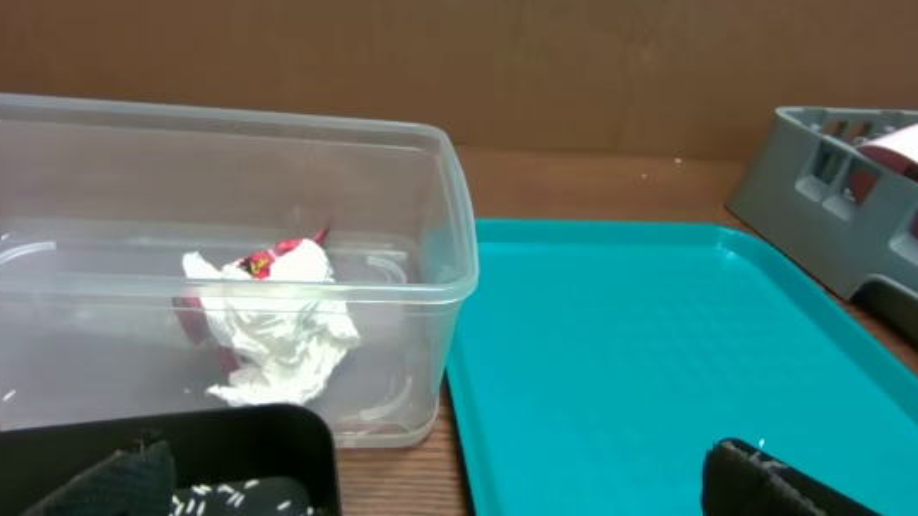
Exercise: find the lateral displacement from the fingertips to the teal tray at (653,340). 143 mm to the right
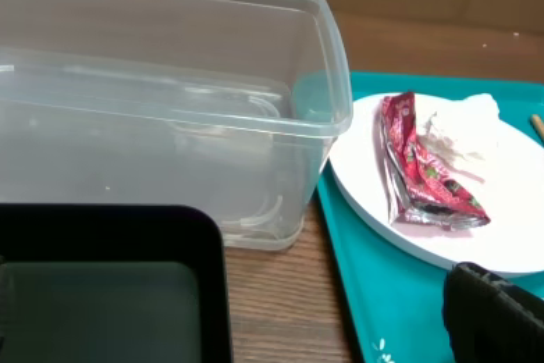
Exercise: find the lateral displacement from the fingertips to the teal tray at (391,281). 99 mm to the right
